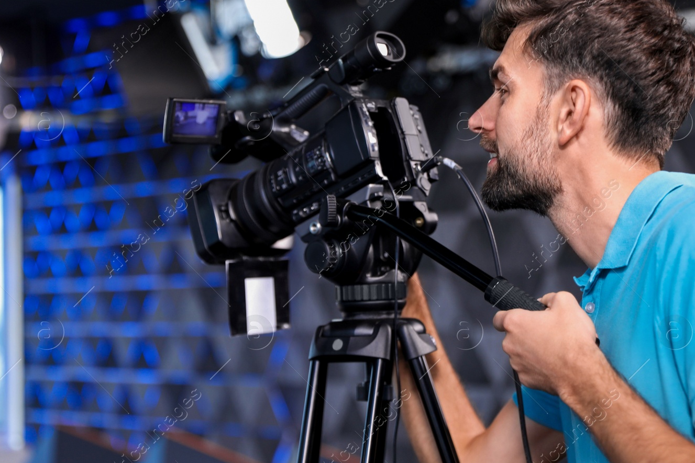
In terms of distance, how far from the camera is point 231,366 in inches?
129

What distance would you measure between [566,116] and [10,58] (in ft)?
11.4

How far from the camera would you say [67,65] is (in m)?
3.74

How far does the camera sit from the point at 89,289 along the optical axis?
371 centimetres

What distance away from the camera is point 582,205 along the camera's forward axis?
95 centimetres

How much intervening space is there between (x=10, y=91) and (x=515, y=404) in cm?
357

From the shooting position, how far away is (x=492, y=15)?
1.10 m

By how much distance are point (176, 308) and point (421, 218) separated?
2.65 m

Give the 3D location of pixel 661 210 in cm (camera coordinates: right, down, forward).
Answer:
(43, -3, 84)

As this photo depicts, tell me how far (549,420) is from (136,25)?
283cm

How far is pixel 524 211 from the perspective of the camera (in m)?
2.42

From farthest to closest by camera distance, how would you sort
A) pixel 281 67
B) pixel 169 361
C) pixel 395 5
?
pixel 169 361, pixel 281 67, pixel 395 5

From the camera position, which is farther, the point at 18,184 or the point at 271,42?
the point at 18,184

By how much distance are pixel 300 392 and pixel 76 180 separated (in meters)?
1.90

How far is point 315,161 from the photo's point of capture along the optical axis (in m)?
1.04

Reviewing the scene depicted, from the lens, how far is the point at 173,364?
3.43 meters

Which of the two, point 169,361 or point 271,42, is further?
point 169,361

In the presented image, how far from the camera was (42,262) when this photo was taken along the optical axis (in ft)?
12.9

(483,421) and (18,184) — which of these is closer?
(483,421)

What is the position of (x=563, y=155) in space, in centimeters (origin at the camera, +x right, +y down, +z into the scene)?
(33, -12, 95)

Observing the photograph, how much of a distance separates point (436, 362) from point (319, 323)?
189cm

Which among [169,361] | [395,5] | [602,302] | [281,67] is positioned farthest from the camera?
[169,361]

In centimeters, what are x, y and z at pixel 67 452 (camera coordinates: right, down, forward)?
(-101, 80, 228)
